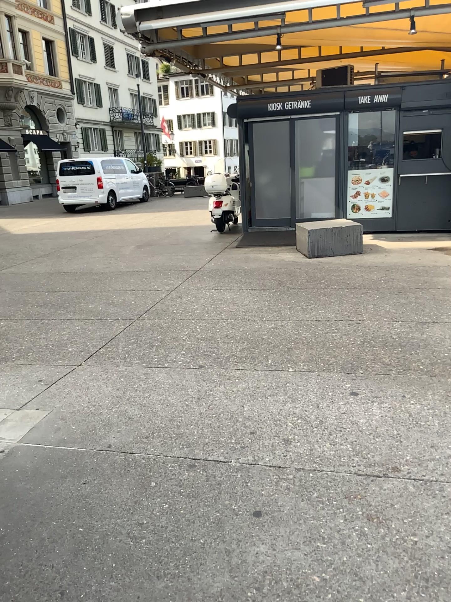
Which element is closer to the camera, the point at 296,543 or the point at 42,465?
the point at 296,543

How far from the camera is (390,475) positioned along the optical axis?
2.26m

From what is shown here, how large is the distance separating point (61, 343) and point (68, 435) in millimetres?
1654

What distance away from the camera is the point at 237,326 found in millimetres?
4367

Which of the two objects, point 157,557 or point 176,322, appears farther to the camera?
point 176,322

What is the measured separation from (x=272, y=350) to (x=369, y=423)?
48.2 inches

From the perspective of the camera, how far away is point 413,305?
4.59 metres

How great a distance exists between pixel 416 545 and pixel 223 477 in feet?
2.82

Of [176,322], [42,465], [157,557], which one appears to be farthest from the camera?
[176,322]

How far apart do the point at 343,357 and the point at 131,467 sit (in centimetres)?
178

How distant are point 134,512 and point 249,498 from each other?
0.49m

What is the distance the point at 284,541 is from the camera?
1918 millimetres

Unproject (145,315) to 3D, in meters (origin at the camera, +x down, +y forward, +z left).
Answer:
(0.20, 4.86, 0.77)

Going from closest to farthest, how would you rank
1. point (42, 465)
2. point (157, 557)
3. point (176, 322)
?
point (157, 557) < point (42, 465) < point (176, 322)

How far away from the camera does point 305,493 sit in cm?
218

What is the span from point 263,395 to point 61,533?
1.45m

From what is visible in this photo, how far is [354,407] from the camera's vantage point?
2875 mm

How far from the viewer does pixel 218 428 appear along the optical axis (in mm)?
2754

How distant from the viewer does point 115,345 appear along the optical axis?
13.5 ft

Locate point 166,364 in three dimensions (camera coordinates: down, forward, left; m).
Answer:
(0.52, 3.68, 0.42)

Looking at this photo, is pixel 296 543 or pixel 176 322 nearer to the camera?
pixel 296 543

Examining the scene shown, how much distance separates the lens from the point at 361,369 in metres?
3.37

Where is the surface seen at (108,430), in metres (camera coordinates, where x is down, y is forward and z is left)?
(0.76, 2.79, 0.65)
